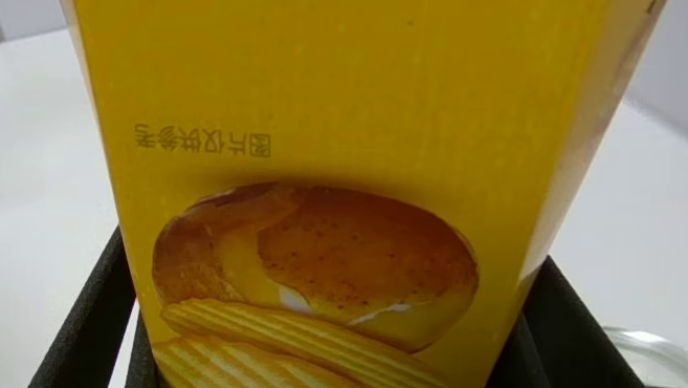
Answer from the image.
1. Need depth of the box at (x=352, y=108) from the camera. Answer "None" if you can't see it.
~6.7 cm
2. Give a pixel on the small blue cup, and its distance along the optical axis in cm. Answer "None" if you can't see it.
None
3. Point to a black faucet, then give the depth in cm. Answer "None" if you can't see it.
None
